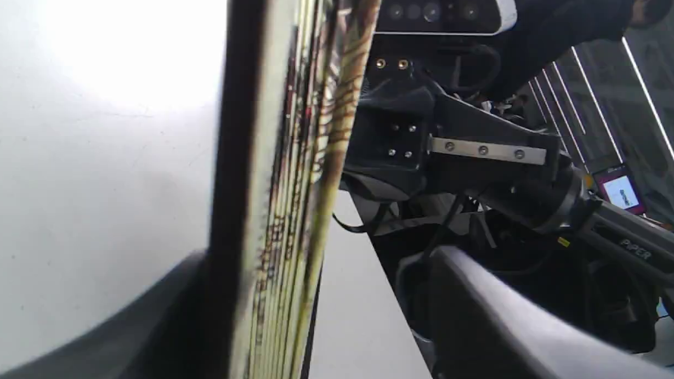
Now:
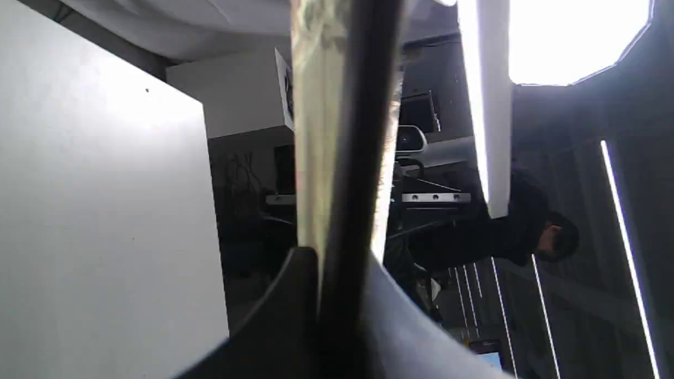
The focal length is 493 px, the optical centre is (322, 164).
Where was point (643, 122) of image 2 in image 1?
out of view
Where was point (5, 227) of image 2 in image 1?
[74, 126]
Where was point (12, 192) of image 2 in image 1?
[68, 84]
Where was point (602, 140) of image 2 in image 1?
out of view
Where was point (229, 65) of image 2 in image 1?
out of view
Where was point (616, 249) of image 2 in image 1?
out of view
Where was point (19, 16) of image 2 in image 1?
out of view
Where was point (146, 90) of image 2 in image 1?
out of view
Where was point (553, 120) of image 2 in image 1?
out of view
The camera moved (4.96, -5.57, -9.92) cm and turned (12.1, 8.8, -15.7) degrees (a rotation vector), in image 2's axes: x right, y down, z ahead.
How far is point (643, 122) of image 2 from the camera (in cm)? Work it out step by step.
Match in image 1: out of view, so can't triangulate
Depth by eye ≈ 345.0 cm
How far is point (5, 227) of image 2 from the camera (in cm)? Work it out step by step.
Match in image 1: (74, 126)
Lens distortion: small
Corrected for the turn = (74, 126) rotated by (-12.1, -8.8, 15.7) degrees = (-19, 148)
Disparity in y = 148 - 227 = -79 px
Pixels from centre = 148 - 164 = -16 px
Depth = (focal length * move down - pixels from centre * move ahead) / disparity = (493 * (-5.57) - (-16) * (-9.92)) / (-79) = (-2746.01 - 158.72) / (-79) = -2904.73 / (-79) = 36.8 cm
